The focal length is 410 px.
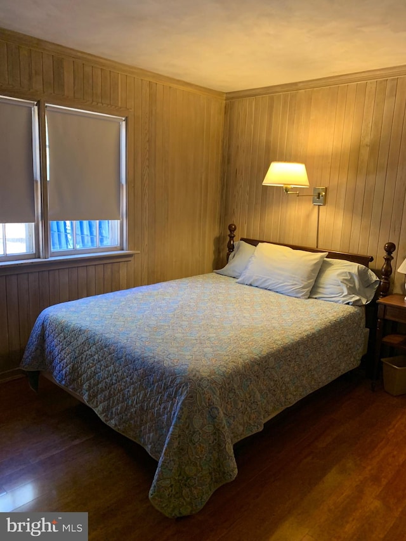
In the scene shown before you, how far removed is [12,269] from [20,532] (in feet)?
5.79

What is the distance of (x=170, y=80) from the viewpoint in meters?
3.70

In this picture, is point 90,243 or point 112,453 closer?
point 112,453

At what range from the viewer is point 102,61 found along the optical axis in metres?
3.20

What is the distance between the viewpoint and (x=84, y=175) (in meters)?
3.31

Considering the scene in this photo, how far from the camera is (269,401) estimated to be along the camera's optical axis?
7.32ft

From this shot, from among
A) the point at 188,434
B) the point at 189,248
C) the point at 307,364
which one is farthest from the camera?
the point at 189,248

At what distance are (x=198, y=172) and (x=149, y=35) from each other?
1607 mm

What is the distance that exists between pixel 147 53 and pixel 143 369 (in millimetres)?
2350

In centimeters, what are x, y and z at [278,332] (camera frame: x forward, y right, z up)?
(246, 45, -37)

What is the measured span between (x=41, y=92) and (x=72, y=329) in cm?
172

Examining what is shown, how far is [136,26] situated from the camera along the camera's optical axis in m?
2.55

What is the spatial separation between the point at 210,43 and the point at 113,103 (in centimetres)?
99

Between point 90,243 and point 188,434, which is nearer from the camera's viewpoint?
point 188,434

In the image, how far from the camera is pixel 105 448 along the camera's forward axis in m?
2.30

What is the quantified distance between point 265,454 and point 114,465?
2.73 ft

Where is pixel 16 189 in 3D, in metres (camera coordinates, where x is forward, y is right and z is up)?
(2.94, -1.33, 0.58)

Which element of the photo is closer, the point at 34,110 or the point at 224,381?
the point at 224,381

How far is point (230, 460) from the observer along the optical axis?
72.5 inches

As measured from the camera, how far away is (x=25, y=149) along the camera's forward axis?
9.65 feet

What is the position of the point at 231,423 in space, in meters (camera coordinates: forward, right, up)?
(1.97, 0.14, -0.73)

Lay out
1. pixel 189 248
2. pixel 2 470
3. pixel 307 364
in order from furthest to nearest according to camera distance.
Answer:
pixel 189 248 > pixel 307 364 > pixel 2 470

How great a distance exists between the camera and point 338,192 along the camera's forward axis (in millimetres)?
3566
